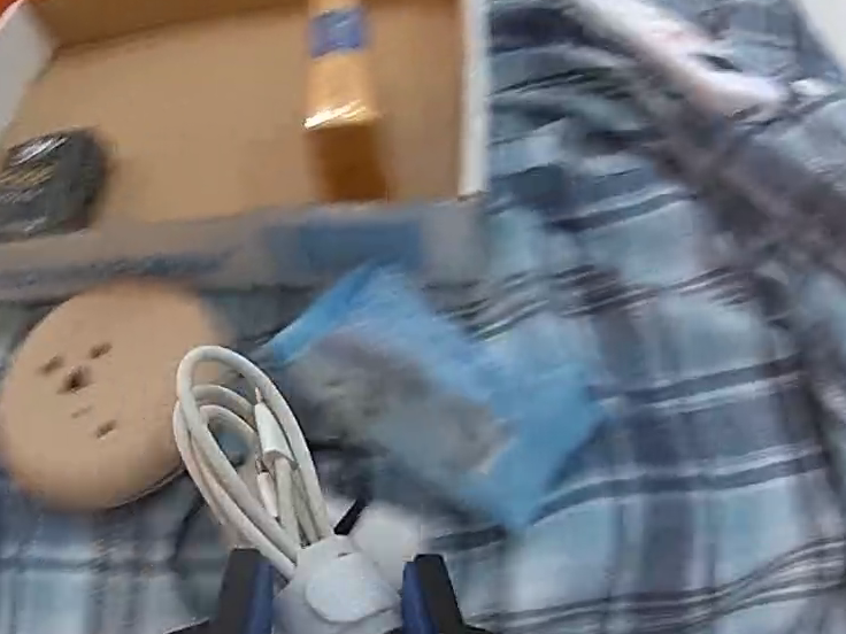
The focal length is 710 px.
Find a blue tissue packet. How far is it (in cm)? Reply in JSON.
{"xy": [485, 425], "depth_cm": 16.3}
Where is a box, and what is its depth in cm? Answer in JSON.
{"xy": [185, 56], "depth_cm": 31.5}
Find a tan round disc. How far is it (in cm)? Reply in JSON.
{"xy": [89, 388], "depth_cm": 21.4}
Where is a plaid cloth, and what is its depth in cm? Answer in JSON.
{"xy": [810, 539], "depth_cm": 15.0}
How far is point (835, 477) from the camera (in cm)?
15.6
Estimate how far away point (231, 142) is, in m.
0.276
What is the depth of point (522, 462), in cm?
16.5
